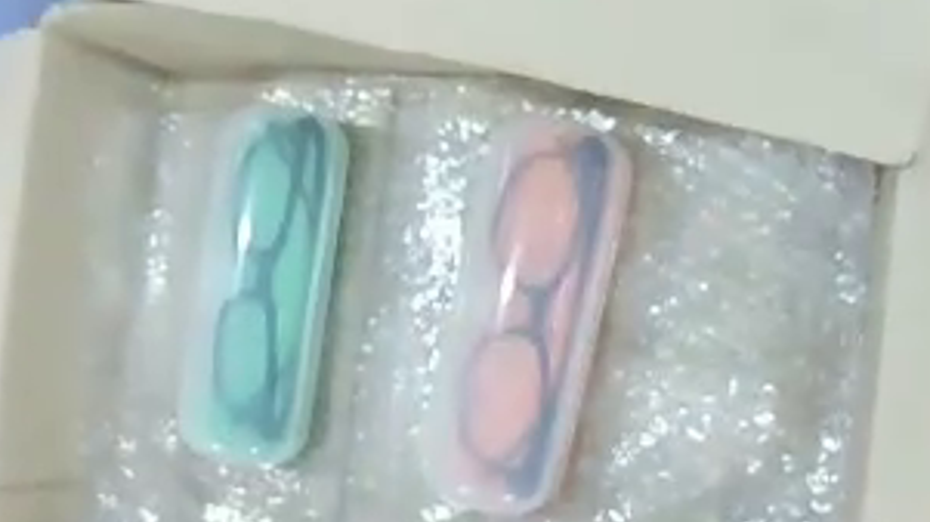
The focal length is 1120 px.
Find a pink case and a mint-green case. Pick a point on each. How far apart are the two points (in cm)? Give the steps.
Pink case: pixel (551, 202), depth ≈ 47.8 cm
Mint-green case: pixel (248, 387), depth ≈ 49.2 cm
Offset across the image ≈ 15.9 cm
Depth offset = 49.2 − 47.8 = 1.4 cm
Distance = √(offset across the image² + depth offset²) = √(15.9² + 1.4²) = 16.0 cm
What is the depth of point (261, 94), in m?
0.520
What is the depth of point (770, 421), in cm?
44.4
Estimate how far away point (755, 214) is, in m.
0.446
